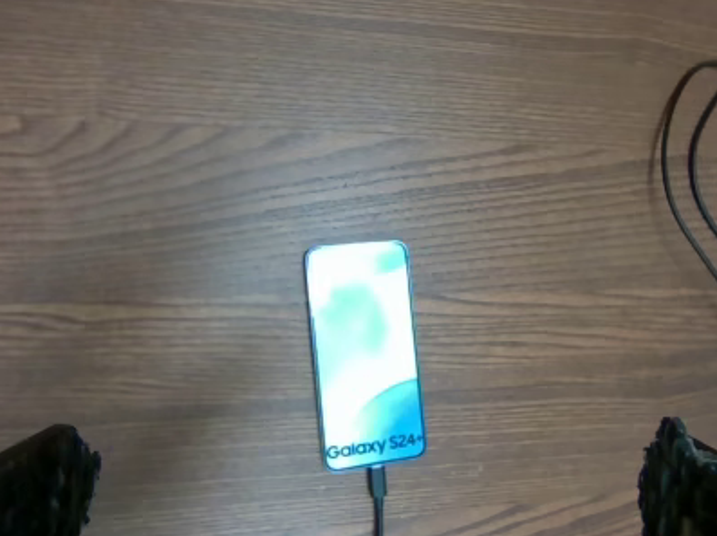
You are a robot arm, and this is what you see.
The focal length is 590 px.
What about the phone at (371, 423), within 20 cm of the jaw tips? Nope
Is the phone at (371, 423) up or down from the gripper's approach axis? Down
